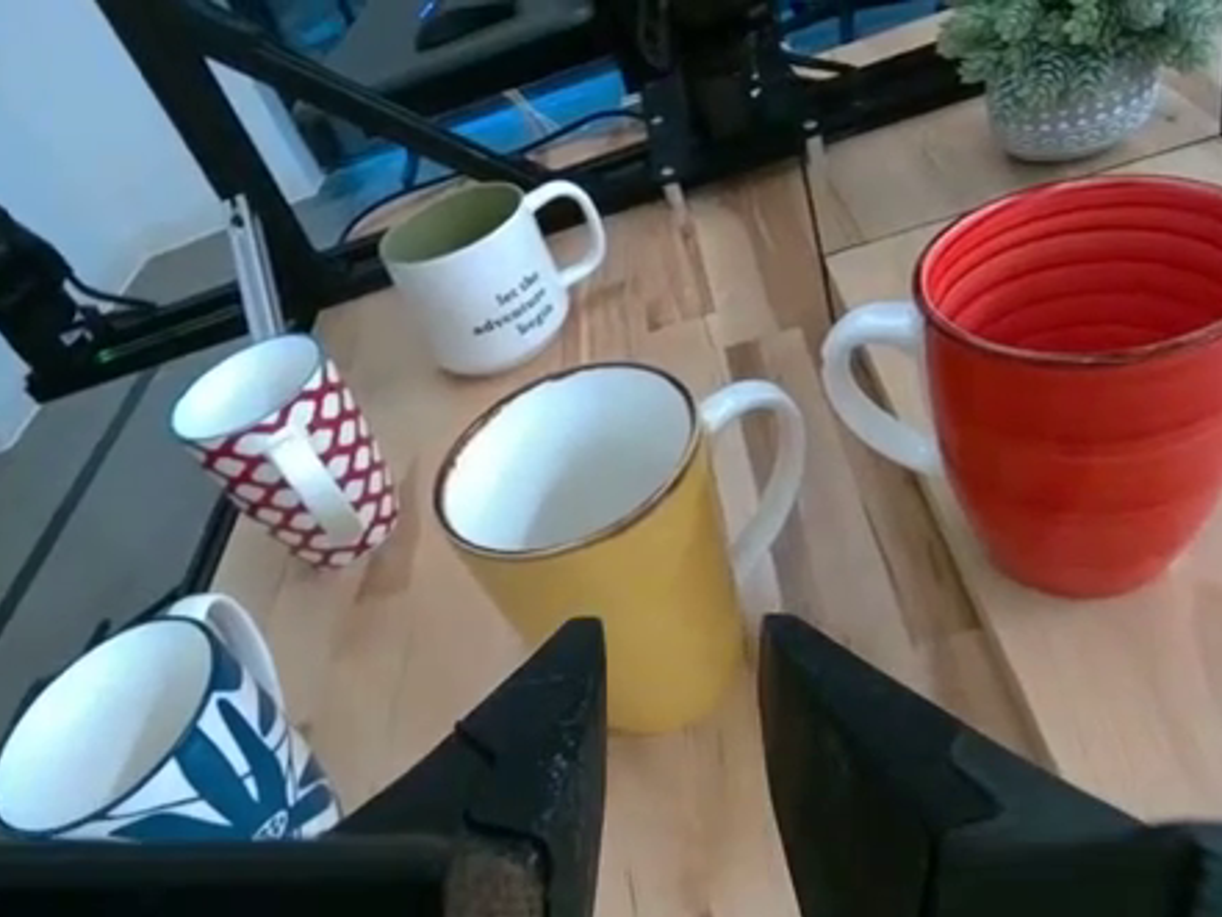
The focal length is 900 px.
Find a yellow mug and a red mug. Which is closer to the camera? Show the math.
Yellow mug: pixel (599, 541), depth ~ 26.7 cm
Red mug: pixel (1093, 375), depth ~ 21.1 cm
Compare the depths: 21.1 < 26.7
Answer: red mug
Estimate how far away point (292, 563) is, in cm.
50.5
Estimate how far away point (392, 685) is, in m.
0.41
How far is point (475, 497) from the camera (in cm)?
31.8
